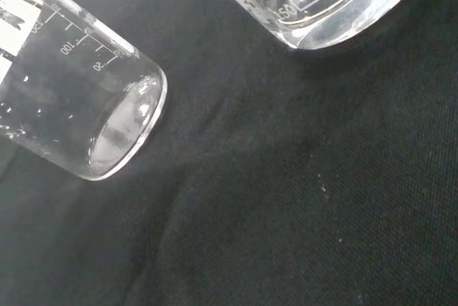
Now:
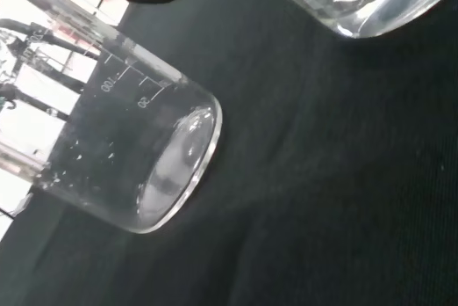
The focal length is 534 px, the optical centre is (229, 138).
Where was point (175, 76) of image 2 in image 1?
[129, 50]
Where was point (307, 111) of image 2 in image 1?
[234, 95]
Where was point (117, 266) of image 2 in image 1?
[68, 206]
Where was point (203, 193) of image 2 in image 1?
[146, 152]
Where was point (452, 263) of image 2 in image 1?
[308, 220]
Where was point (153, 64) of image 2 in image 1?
[111, 37]
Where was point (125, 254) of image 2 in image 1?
[76, 196]
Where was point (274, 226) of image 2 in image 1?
[199, 184]
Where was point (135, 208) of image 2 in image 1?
[87, 159]
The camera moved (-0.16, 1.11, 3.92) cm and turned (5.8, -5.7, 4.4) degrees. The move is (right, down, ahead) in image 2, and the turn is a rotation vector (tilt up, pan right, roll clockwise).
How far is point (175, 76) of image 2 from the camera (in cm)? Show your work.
Match in image 1: (129, 50)
Lens distortion: small
Without the rotation = (129, 50) rotated by (-5.8, 5.7, -4.4) degrees = (180, 111)
Disparity in y = 111 - 76 = 35 px
Pixels from centre = 111 - 138 = -27 px
Depth = (focal length * move down - pixels from centre * move ahead) / disparity = (534 * 1.11 - (-27) * 3.92) / 35 = (592.74 - (-105.84)) / 35 = 698.58 / 35 = 20.0 cm
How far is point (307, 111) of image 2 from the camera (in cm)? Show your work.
Match in image 1: (234, 95)
Lens distortion: small
Without the rotation = (234, 95) rotated by (-5.8, 5.7, -4.4) degrees = (286, 147)
Disparity in y = 147 - 111 = 36 px
Pixels from centre = 147 - 138 = 9 px
Depth = (focal length * move down - pixels from centre * move ahead) / disparity = (534 * 1.11 - 9 * 3.92) / 36 = (592.74 - 35.28) / 36 = 557.46 / 36 = 15.5 cm
